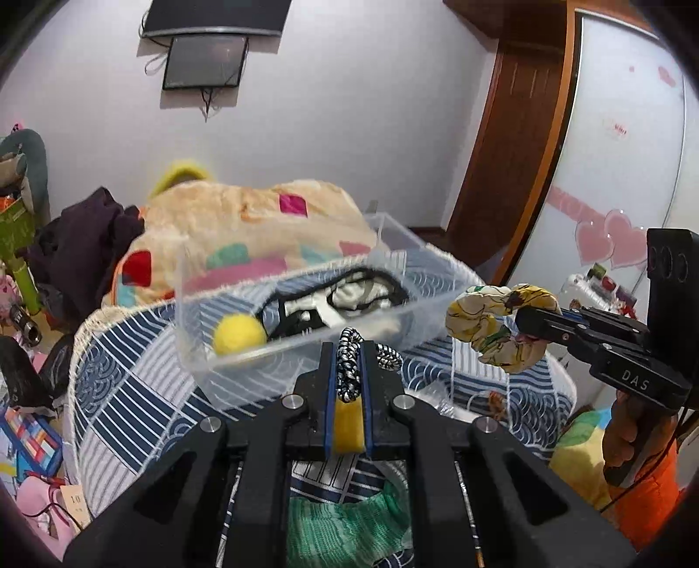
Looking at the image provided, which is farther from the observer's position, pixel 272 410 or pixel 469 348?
pixel 469 348

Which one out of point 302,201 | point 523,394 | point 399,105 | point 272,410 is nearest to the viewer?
point 272,410

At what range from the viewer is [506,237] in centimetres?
182.3

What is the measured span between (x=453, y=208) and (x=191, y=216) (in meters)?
2.24

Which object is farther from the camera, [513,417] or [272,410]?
[513,417]

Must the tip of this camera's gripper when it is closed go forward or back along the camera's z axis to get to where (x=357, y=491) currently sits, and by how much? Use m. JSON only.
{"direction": "forward", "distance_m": 0.021}

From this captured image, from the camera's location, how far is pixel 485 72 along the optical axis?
5.163 feet

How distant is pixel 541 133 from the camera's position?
4.486 ft

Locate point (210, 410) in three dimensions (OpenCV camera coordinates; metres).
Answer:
(-0.114, 0.103, 0.180)

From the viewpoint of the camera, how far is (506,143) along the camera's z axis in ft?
5.45

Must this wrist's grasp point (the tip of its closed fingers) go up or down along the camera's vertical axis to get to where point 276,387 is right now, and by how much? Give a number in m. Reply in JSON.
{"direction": "down", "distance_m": 0.048}

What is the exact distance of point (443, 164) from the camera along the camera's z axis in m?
2.01

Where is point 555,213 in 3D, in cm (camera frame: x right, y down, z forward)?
(100.3, -34.0, 100.3)

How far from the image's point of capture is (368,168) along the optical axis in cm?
172.0

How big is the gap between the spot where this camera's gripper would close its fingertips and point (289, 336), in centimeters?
11.1

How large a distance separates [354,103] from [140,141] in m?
1.23

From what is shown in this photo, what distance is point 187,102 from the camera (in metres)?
0.92

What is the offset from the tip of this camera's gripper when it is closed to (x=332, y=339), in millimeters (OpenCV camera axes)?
(-12, 3, 49)

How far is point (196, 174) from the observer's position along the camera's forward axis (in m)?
1.17

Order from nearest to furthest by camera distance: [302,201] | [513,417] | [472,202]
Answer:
[513,417]
[302,201]
[472,202]

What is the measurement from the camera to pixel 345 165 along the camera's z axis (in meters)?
1.62

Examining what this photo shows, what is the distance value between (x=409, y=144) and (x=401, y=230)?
5.769 feet

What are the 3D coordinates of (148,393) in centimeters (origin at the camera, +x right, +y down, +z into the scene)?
(-17.9, 9.8, 17.3)

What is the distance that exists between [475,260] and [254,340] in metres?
2.25

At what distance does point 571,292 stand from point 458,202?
174.8cm

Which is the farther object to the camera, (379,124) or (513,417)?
(379,124)

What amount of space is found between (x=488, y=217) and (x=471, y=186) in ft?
1.08
